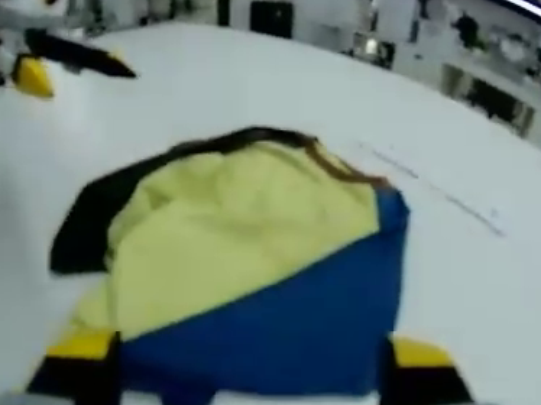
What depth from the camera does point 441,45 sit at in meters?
1.812

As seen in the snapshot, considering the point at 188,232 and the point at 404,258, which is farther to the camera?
the point at 404,258

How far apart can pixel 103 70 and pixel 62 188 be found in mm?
158

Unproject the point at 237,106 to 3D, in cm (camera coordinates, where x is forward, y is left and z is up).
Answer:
(54.9, 6.0, 18.1)

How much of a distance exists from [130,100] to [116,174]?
15.17 inches

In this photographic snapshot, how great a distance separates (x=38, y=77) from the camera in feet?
0.615

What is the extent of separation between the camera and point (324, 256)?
279 mm

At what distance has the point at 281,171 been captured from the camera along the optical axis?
1.264ft

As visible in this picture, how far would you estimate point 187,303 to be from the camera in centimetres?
20.7

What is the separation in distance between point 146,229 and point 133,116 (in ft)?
1.133

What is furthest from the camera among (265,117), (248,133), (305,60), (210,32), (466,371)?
(210,32)

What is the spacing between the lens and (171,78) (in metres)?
0.661

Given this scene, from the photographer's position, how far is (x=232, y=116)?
0.513m

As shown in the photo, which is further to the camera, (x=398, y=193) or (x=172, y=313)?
(x=398, y=193)

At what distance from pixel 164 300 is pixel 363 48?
3.451m

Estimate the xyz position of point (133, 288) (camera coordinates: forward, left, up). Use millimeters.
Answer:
(190, 94, -61)

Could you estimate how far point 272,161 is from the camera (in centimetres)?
40.4

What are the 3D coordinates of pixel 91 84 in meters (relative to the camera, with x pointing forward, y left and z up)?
(0.631, 0.449, 0.300)

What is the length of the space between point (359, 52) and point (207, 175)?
10.654 ft

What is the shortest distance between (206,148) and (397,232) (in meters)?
0.236

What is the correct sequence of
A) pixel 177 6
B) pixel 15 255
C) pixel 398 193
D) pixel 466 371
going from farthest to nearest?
pixel 177 6 > pixel 398 193 > pixel 15 255 > pixel 466 371

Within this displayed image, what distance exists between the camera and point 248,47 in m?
1.013

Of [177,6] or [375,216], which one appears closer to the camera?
[375,216]
